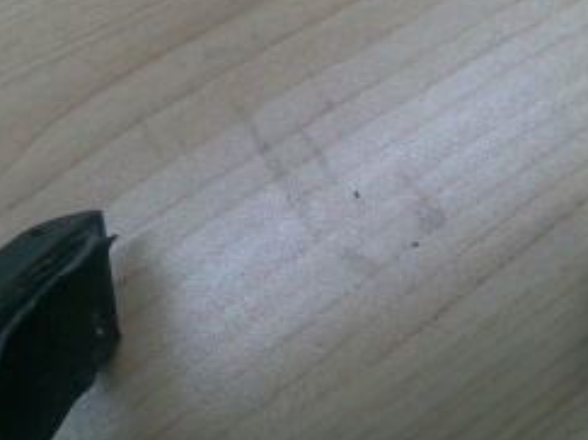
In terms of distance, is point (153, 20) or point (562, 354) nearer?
point (562, 354)

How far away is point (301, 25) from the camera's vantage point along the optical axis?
0.11 meters

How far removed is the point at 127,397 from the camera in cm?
9.6

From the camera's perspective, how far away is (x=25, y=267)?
0.07 metres

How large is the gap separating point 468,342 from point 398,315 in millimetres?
13

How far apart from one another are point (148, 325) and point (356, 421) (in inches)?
1.63

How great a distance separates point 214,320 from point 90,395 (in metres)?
0.03

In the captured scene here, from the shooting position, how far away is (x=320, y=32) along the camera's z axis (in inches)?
4.44

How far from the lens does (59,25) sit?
0.12 metres

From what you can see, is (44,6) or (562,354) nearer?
(562,354)

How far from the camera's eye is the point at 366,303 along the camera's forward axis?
0.10 metres

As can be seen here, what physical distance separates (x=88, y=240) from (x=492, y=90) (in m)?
0.08

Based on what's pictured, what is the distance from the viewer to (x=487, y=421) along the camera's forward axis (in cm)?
9.2

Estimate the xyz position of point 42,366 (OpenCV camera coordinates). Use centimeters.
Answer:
(-3.2, 1.8, 6.8)

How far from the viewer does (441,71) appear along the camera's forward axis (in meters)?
0.11

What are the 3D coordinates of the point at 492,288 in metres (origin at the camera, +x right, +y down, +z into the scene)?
(0.037, 0.013, 0.097)

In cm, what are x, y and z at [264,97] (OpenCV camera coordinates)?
(-0.6, -2.6, 10.9)

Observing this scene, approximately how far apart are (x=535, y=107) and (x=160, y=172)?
0.256 ft

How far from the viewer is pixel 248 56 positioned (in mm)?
112

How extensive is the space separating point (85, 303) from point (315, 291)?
1.58 inches
